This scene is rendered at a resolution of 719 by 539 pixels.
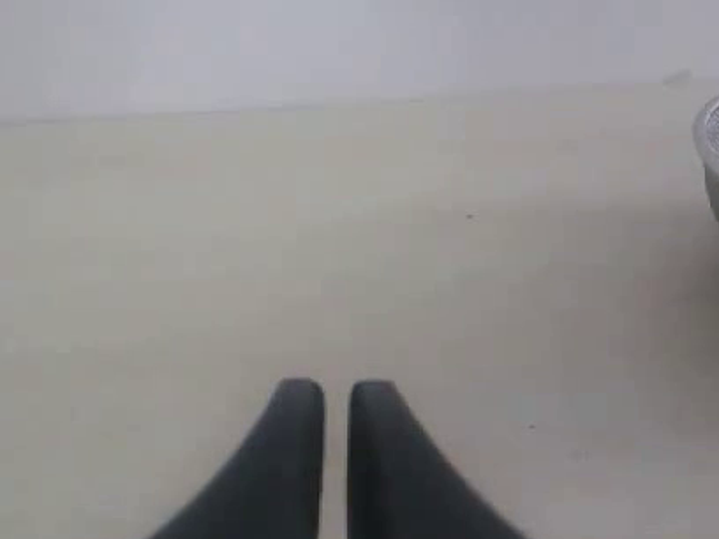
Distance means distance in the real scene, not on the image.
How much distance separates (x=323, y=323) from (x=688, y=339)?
181 mm

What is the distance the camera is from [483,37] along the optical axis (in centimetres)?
67.8

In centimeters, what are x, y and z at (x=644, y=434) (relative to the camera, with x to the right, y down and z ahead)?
(12.2, 7.0, 37.7)

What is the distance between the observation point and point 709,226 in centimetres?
52.7

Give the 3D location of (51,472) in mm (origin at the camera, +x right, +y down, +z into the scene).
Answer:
(-127, 84, 361)

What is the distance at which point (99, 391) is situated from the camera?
1.320 ft

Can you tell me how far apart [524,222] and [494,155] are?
0.094m

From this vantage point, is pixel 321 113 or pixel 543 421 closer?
pixel 543 421

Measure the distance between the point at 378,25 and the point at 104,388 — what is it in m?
0.373

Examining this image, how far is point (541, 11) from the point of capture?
67.4 cm

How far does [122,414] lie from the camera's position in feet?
1.280

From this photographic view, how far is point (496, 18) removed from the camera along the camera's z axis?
0.671m

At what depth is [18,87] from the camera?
2.082 feet

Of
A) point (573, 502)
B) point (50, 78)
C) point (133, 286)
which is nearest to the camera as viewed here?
point (573, 502)

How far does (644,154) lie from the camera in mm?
613

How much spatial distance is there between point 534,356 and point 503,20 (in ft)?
1.131

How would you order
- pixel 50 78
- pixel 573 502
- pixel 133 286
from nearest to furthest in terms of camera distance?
pixel 573 502 → pixel 133 286 → pixel 50 78

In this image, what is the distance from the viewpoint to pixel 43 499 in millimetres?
349

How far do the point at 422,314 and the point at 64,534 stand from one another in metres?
0.202

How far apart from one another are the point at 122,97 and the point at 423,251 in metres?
0.289

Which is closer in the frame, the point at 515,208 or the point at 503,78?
the point at 515,208

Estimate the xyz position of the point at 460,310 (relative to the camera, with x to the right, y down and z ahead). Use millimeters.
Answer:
(53, 22, 453)
